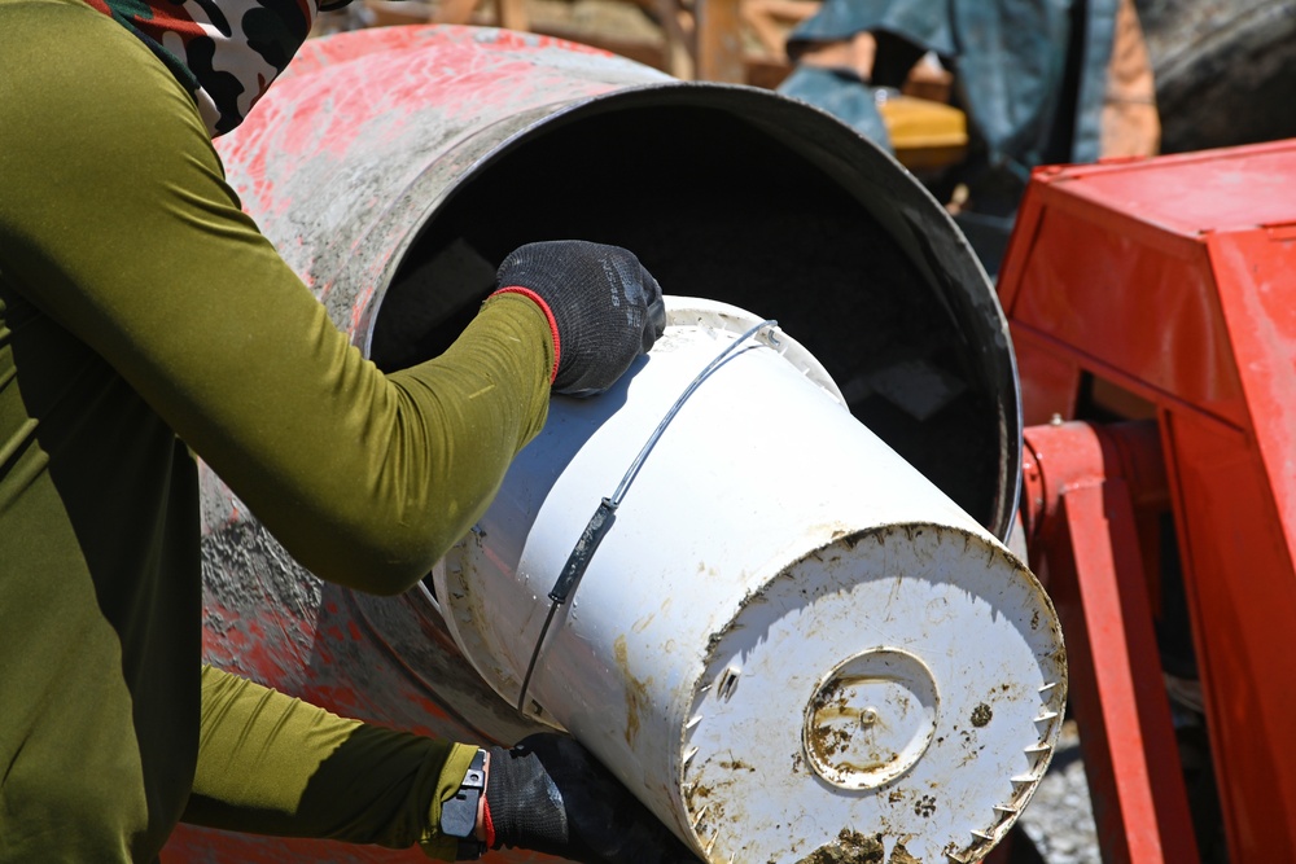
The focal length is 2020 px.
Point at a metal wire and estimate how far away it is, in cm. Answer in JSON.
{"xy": [614, 501], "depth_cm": 134.3}
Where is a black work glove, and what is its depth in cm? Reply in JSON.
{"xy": [589, 307], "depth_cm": 135.5}
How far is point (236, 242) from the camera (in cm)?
115.1
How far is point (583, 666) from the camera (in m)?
1.348
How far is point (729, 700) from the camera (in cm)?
127.7
